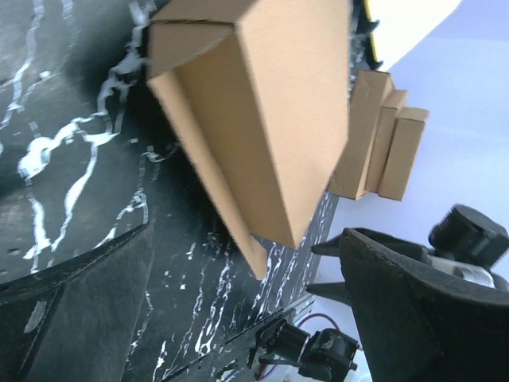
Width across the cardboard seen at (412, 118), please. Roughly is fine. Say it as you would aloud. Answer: five centimetres
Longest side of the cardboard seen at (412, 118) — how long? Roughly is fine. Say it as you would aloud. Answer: twenty centimetres
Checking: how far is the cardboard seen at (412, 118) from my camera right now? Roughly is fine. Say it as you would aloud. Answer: sixty centimetres
